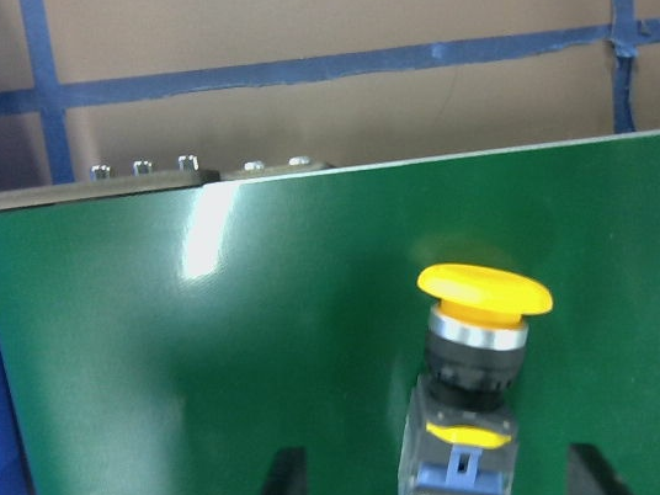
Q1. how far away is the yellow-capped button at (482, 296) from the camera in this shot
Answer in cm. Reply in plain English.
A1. Close to 18 centimetres.

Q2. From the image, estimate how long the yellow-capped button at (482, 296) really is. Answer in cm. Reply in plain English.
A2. Estimated 4 centimetres.

